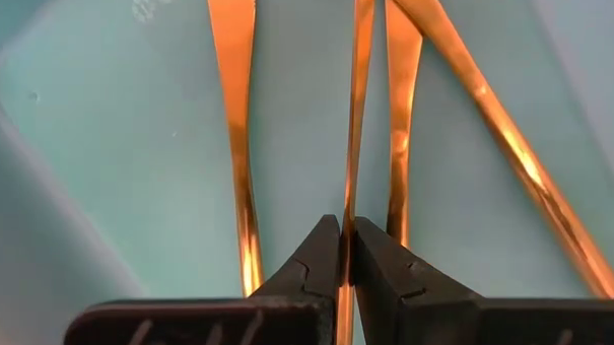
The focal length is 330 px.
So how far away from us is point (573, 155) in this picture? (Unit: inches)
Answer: 3.3 inches
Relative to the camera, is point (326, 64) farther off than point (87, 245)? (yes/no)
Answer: no
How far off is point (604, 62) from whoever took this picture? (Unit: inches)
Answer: 3.1 inches
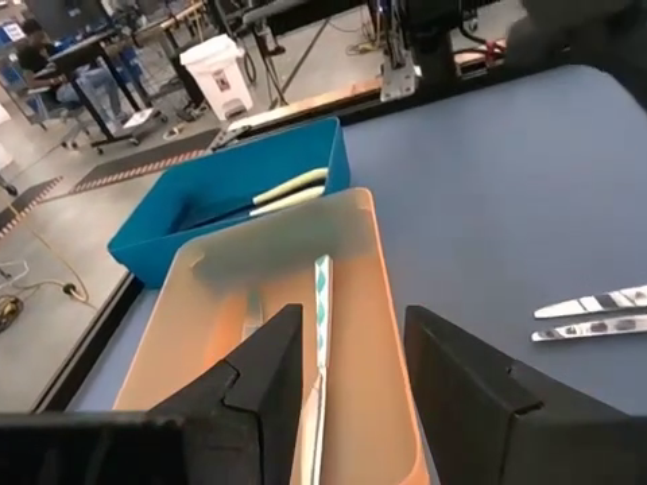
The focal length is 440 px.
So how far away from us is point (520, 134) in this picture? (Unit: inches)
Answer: 18.8 inches
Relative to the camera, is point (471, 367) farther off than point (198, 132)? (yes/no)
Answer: no
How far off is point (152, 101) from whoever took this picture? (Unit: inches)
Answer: 180.8 inches
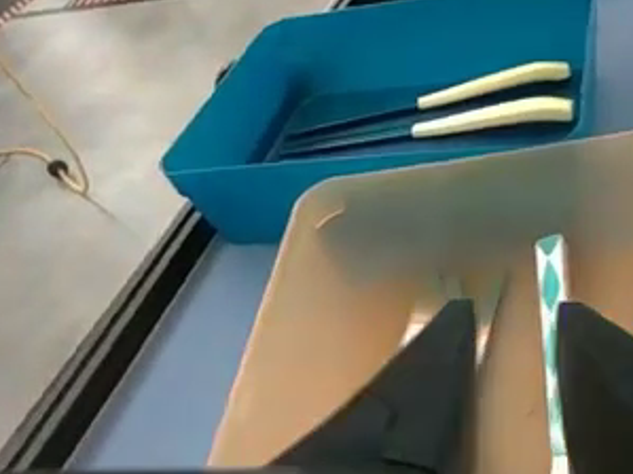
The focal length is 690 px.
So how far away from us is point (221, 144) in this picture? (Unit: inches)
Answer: 18.8 inches
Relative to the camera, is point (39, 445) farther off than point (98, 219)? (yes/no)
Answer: no
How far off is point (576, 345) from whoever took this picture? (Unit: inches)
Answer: 3.3 inches
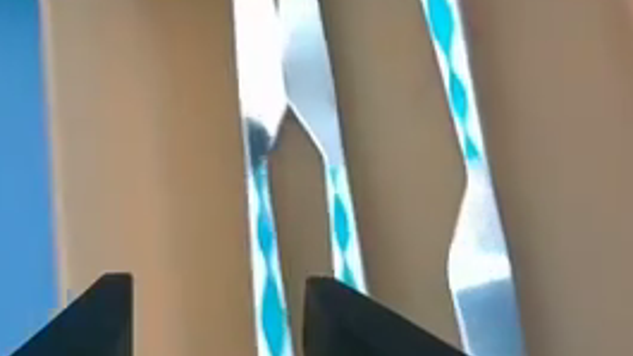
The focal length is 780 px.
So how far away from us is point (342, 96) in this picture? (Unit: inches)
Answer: 11.0 inches
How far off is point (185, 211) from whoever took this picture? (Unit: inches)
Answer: 11.0 inches
